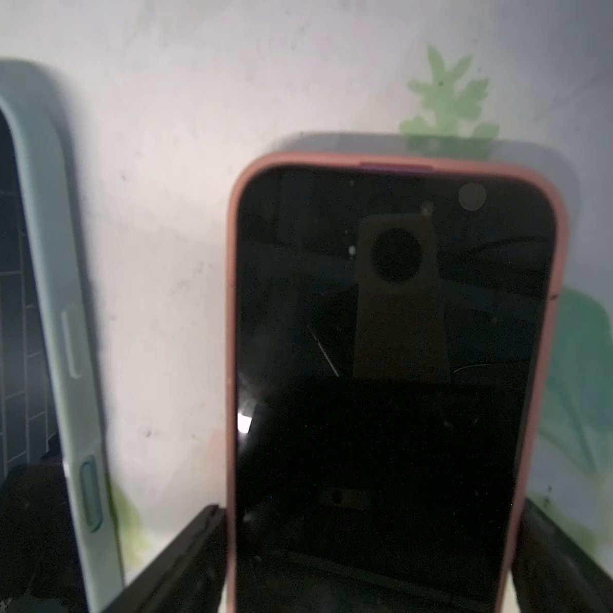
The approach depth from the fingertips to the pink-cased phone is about 15 mm.
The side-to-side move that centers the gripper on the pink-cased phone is 19 mm to the right.
